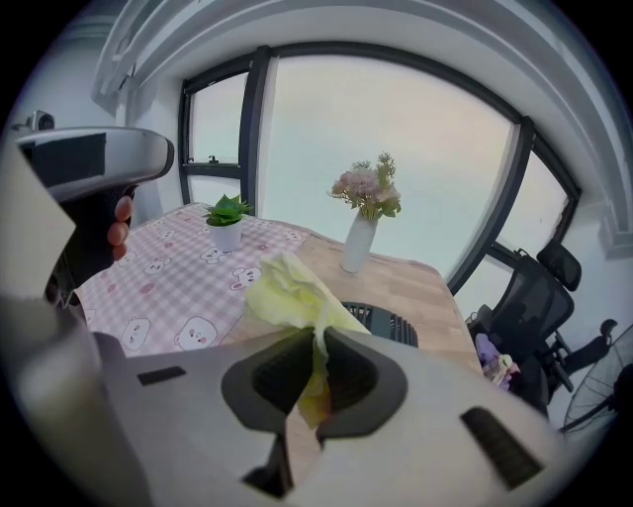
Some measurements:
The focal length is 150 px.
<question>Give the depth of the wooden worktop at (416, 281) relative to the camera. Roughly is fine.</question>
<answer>approx. 48 centimeters</answer>
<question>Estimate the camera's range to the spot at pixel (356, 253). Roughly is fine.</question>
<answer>approx. 42 centimeters</answer>
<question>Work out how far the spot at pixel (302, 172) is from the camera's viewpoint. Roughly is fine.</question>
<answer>approx. 90 centimeters</answer>
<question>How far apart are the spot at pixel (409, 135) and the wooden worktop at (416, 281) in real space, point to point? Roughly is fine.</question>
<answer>approx. 79 centimeters</answer>
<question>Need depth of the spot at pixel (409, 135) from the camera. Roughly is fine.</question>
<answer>approx. 62 centimeters</answer>
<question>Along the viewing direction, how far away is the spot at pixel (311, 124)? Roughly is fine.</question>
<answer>approx. 74 centimeters</answer>
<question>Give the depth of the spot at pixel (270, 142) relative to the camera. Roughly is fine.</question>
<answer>approx. 85 centimeters</answer>
